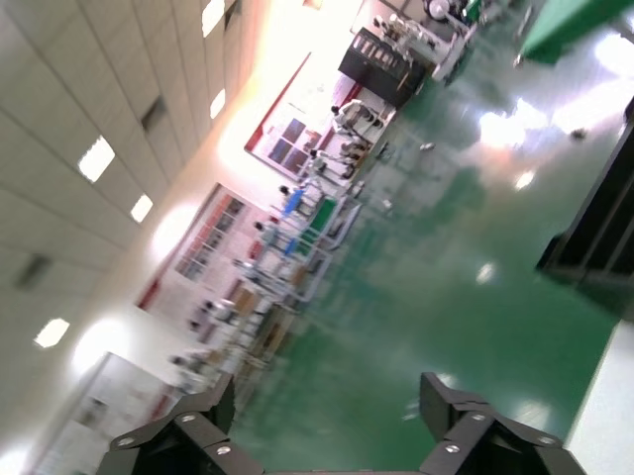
From where this photo was taken, how far away is the spot at x=561, y=201?
=> 2.22 m
What depth would a depth sensor at the camera report for the spot at x=347, y=278?
=> 5.43 m
Along the viewing direction, how far away is the spot at x=395, y=227?
=> 4.77 m
What's the additional depth of the spot at x=110, y=397 compared with the spot at x=61, y=238?
=> 1.85 m
So how far is the spot at x=61, y=238 from the spot at x=395, y=227?
=> 4.62 m
Is the spot at x=19, y=398 less than 6 m from the camera? (Y/N)
=> N
For this image, determine the depth of the spot at x=246, y=138.
=> 8.32 m
